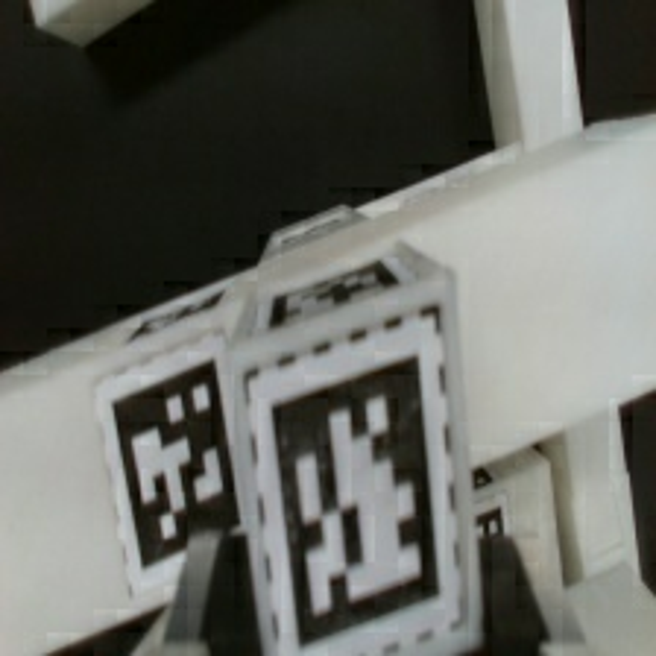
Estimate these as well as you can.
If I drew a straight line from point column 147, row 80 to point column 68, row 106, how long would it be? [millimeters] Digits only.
32
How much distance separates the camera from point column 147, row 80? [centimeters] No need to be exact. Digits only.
18
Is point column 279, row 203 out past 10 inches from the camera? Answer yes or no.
no
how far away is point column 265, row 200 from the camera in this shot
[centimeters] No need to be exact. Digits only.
19
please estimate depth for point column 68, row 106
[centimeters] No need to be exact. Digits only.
18
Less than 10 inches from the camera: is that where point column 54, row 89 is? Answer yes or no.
yes
